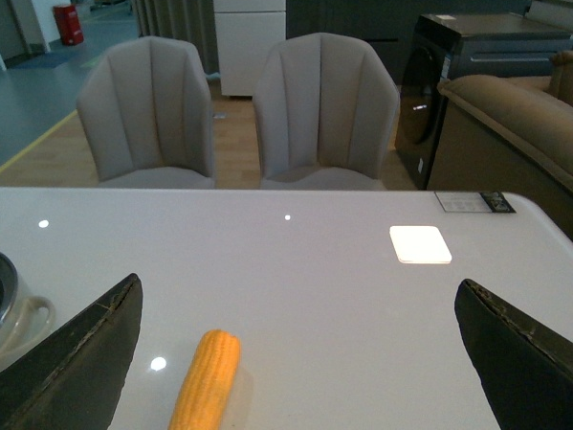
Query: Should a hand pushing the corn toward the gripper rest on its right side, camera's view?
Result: no
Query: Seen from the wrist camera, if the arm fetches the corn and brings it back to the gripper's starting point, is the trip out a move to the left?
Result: yes
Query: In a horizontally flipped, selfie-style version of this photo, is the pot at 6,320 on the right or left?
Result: right
